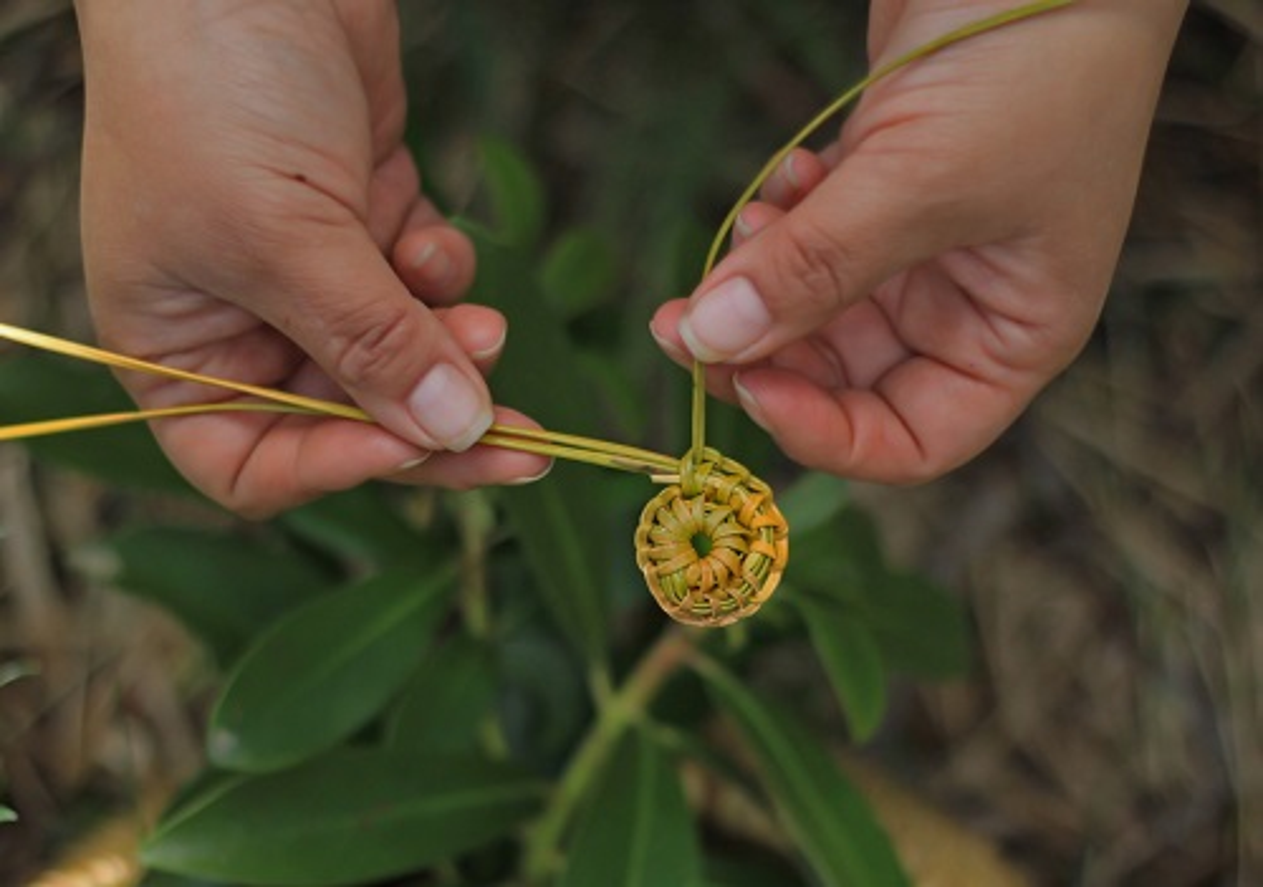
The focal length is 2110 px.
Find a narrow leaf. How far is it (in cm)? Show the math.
Location: (324, 670)
Endpoints: (213, 759), (450, 572)
Apparent size = sqrt((450 - 213)^2 + (759 - 572)^2) = 302 px
True size: about 7.0 cm
Depth = focal length * true size / apparent size = 2110 * 7.0 / 302 = 48.9 cm
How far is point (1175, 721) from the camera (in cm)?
66.7
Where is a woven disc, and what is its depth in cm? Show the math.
Location: (713, 542)
Endpoints: (703, 625), (721, 456)
Apparent size = sqrt((721 - 703)^2 + (625 - 456)^2) = 170 px
True size: about 3.2 cm
Depth = focal length * true size / apparent size = 2110 * 3.2 / 170 = 39.7 cm
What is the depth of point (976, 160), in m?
0.398
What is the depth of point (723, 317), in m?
0.402
